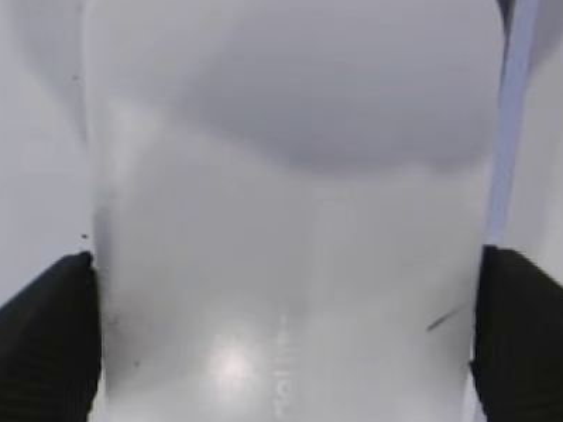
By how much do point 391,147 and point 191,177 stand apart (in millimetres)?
30

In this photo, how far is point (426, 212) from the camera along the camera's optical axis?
0.11 meters

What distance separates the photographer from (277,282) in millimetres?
112

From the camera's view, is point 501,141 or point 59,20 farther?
point 501,141

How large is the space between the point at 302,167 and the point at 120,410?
0.05 meters

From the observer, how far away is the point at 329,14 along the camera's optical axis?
9.6cm

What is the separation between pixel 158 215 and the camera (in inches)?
4.19

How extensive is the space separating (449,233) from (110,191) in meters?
0.05

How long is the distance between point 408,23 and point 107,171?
0.162 feet

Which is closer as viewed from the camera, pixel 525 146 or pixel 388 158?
pixel 388 158

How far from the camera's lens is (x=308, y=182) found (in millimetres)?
105

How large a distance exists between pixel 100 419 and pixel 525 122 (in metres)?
0.12

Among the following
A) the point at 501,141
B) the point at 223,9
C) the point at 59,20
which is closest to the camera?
the point at 223,9

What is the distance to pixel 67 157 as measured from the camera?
137 millimetres

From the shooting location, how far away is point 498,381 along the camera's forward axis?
11.2 centimetres

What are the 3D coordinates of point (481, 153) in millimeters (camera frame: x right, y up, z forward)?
(30, 9, 105)

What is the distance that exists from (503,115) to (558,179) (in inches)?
0.81

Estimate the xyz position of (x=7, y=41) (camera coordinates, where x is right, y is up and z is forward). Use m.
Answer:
(-0.050, 0.031, 0.126)

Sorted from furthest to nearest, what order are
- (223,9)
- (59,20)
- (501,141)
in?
(501,141) → (59,20) → (223,9)

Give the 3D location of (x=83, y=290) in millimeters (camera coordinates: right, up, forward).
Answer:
(-31, -12, 110)

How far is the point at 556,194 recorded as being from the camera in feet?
0.50

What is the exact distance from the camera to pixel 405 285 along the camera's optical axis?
11.3 centimetres

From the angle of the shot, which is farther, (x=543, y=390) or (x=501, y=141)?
(x=501, y=141)
